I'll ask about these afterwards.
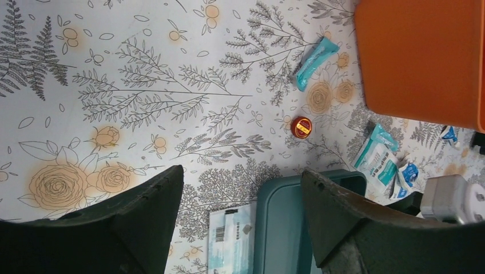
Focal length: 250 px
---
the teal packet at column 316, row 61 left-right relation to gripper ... right
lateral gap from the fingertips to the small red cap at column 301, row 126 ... 7 centimetres to the right
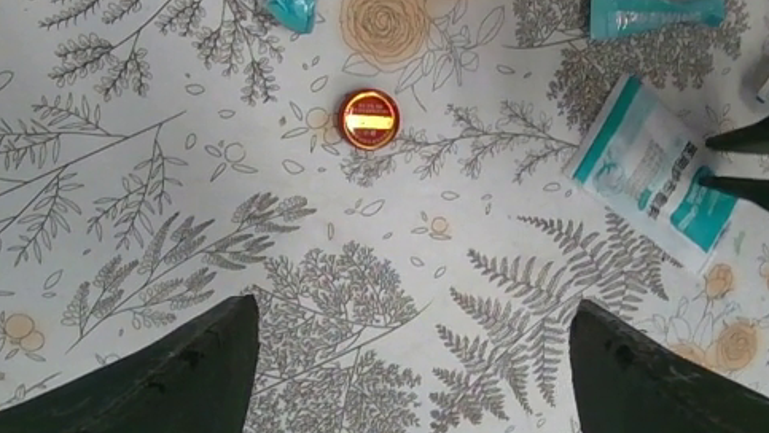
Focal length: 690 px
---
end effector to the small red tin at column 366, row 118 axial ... 14 centimetres
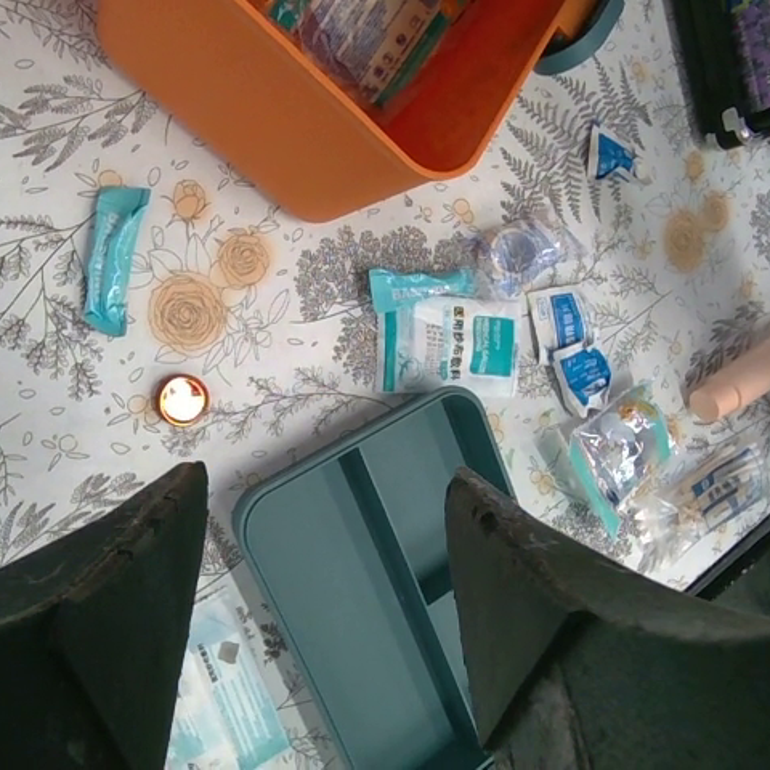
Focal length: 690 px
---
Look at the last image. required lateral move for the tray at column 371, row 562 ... right
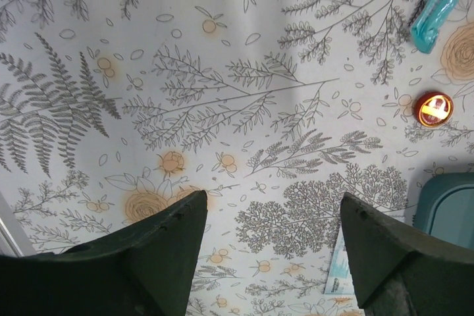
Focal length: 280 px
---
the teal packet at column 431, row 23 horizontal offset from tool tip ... 10 centimetres to the right
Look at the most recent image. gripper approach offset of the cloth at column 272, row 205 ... 5 centimetres
